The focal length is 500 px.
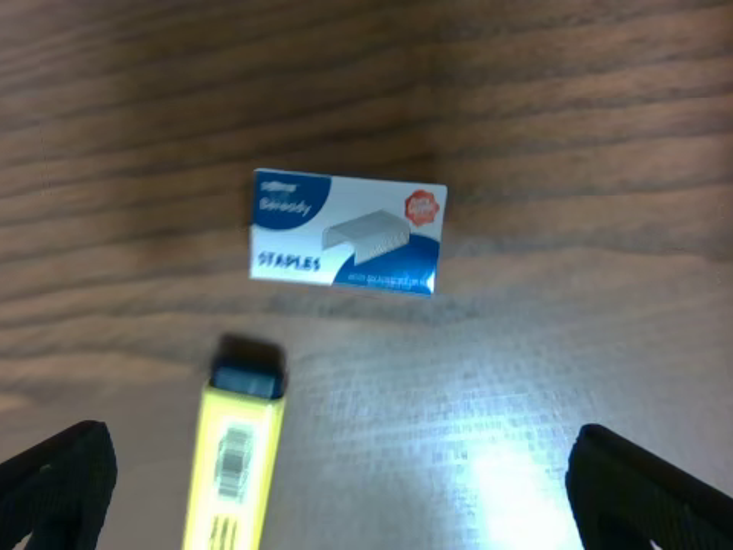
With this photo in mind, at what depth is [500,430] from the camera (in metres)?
0.16

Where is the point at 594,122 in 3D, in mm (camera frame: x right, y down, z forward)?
(63, -42, 142)

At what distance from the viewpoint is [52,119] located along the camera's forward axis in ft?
0.47

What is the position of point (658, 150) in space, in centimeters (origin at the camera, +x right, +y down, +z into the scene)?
(8.2, -3.5, 14.3)

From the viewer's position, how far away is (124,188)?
0.482 feet

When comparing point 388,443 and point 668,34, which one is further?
point 388,443

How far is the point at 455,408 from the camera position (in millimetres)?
160

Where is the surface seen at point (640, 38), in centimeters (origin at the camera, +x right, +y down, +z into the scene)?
(7.4, -6.4, 13.7)

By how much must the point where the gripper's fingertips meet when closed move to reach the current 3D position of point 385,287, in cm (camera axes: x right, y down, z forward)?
(1.2, -3.0, 4.2)

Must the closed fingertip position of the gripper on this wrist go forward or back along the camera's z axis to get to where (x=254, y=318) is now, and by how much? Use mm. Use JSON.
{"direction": "forward", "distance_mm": 60}

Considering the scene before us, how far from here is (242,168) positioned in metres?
0.14

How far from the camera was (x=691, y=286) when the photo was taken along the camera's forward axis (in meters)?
0.15

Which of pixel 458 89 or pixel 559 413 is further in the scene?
pixel 559 413

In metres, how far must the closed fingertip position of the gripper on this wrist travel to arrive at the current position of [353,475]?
0.08

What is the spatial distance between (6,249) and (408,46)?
0.14 m

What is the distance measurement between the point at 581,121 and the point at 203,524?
0.543ft

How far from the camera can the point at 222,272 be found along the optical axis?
15.2 centimetres

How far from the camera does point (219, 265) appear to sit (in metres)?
0.15

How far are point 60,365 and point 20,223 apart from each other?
4.8cm

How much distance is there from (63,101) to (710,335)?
20.7cm

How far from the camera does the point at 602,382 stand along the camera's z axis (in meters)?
0.16

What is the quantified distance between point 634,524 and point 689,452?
0.10 m

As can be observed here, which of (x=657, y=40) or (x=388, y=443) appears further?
(x=388, y=443)

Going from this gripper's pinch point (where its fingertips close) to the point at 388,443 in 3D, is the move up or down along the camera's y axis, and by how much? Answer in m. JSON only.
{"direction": "down", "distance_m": 0.022}

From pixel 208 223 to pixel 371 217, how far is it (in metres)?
0.05
